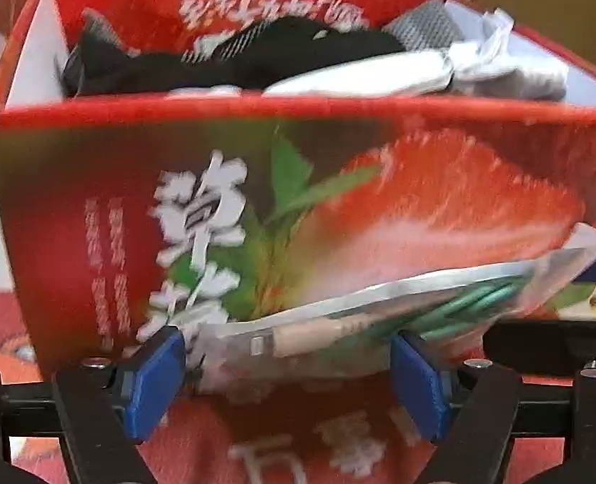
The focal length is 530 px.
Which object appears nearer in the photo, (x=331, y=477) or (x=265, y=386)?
(x=331, y=477)

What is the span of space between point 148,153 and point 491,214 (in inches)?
5.37

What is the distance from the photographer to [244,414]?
0.692 feet

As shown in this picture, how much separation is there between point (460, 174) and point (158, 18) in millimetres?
237

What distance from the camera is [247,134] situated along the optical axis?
14.6cm

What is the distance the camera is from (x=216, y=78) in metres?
0.251

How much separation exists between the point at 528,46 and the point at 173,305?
283 millimetres

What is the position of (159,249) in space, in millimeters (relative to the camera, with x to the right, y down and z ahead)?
(-42, 3, 160)

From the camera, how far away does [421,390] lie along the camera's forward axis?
110 millimetres

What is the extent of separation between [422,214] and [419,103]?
45 mm

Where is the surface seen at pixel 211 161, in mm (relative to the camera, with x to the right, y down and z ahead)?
(-24, -22, 147)

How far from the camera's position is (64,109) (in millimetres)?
124

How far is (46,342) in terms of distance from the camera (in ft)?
0.551

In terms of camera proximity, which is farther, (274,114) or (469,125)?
(469,125)

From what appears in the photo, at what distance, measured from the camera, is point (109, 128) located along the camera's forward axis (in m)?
0.130

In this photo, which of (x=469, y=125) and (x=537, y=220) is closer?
(x=469, y=125)

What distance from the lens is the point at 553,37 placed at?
2.125ft

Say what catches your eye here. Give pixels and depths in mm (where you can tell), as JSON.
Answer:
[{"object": "clear plastic packet", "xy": [367, 323]}, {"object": "red strawberry box", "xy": [124, 229], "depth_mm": 151}]
